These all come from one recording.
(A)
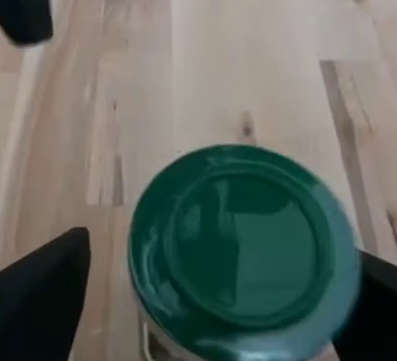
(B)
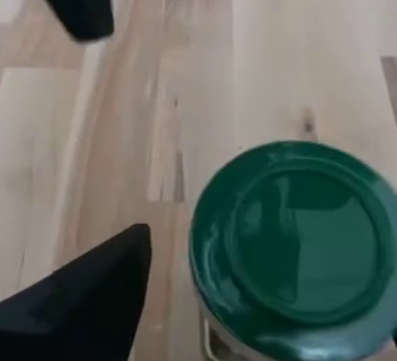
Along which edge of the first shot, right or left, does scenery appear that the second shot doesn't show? right
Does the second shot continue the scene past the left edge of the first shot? yes
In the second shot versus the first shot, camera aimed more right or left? left
